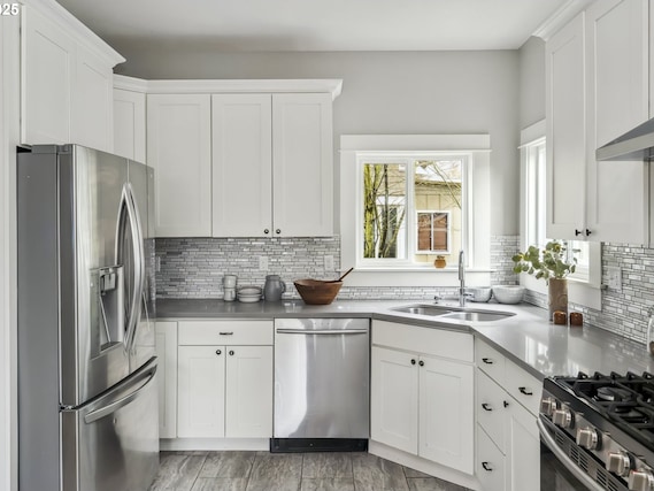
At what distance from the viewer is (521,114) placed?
3.54 m

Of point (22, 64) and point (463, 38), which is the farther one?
point (463, 38)

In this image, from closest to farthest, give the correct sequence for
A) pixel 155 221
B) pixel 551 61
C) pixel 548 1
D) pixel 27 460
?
pixel 27 460 < pixel 551 61 < pixel 548 1 < pixel 155 221

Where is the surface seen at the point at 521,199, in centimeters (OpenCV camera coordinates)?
(138, -33, 351)

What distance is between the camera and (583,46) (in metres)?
2.11

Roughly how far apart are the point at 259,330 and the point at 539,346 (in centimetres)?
165

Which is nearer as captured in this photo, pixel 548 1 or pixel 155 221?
pixel 548 1

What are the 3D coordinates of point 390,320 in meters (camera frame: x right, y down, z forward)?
(0.38, 0.45, 2.97)

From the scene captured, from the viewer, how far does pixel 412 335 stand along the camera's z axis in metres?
2.85

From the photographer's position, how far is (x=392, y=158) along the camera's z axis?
369cm

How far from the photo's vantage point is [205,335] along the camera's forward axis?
310 cm

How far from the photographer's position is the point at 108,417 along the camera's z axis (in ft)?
7.30

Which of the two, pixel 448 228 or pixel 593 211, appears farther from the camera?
pixel 448 228

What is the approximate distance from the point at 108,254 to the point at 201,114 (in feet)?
4.75

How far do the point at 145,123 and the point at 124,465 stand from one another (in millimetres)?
2107

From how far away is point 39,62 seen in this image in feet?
7.21

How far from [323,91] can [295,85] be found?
0.19 meters

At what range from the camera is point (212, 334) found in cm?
310

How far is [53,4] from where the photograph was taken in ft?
7.26

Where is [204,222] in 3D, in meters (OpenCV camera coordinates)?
(-0.83, -0.15, 3.35)

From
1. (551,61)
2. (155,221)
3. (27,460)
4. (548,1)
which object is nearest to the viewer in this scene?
(27,460)

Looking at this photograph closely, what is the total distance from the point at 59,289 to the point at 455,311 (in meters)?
2.29

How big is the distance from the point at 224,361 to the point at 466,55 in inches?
107
